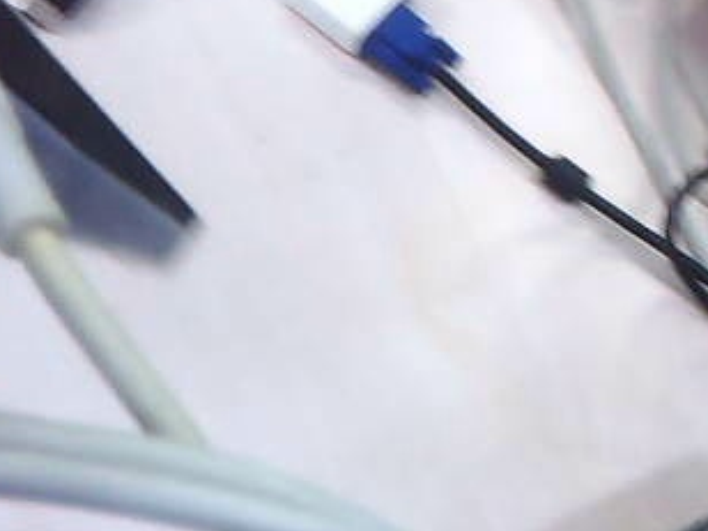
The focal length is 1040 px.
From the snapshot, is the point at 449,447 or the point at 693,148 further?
the point at 693,148

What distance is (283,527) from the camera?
77 millimetres

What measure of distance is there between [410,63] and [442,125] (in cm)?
3.1

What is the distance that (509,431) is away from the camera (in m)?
0.427

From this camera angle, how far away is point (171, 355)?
401 millimetres

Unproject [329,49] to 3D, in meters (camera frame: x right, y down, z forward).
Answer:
(-0.010, -0.096, 0.485)

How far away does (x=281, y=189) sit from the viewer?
1.463ft

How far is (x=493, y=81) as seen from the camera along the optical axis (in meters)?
0.506

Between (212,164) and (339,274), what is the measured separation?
6.7 cm

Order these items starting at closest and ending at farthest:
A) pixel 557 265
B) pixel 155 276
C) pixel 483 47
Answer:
1. pixel 155 276
2. pixel 557 265
3. pixel 483 47

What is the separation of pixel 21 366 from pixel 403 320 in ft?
0.475

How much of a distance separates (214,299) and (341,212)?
0.069 meters

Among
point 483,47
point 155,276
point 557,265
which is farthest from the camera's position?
point 483,47

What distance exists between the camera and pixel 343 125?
0.469 m

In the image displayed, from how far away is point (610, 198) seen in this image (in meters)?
0.496

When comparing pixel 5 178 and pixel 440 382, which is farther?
pixel 440 382

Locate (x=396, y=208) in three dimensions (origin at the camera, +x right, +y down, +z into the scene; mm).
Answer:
(18, -25, 458)

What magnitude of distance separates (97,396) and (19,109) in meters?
0.282

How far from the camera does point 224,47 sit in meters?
0.468

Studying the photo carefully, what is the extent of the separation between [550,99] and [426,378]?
167mm

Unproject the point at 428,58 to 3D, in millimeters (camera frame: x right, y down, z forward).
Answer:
(34, -93, 482)

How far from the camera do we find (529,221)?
47.6 centimetres
